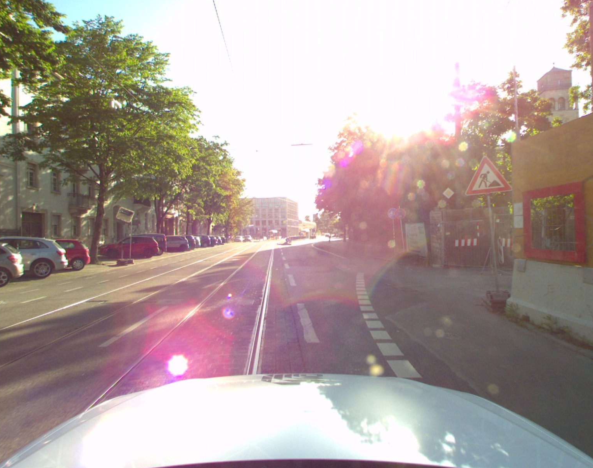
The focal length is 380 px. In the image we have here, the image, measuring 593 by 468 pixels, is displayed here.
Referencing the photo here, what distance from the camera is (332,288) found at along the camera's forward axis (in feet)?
34.3

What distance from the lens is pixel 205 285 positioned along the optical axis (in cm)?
1125

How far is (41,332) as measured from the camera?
5.96 m

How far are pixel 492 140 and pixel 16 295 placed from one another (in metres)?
21.9

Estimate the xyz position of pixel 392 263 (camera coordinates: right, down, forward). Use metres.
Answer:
(4.96, 1.52, 19.62)

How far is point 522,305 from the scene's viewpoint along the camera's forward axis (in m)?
6.35

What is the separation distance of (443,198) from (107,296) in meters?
16.2

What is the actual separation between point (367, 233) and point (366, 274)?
26302 millimetres

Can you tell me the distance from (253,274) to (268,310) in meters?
7.11

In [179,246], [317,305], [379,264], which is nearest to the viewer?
[317,305]

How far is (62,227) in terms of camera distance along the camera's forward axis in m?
26.7

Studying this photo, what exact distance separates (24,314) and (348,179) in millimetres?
26149

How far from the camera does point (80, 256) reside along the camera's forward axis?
18344 mm

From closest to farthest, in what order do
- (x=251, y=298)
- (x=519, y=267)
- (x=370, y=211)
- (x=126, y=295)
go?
(x=519, y=267) → (x=251, y=298) → (x=126, y=295) → (x=370, y=211)

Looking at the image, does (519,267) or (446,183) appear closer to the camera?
(519,267)

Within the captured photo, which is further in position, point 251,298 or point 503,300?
point 251,298

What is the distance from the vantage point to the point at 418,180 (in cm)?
1977

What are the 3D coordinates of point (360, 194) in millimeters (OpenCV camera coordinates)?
(5722, -3541, 34307)

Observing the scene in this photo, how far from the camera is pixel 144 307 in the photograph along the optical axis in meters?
7.91

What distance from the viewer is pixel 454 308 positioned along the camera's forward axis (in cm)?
733

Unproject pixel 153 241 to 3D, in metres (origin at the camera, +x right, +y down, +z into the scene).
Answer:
(-10.87, 0.58, 28.20)

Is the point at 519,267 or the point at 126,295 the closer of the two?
the point at 519,267

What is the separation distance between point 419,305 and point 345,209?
44.6 metres
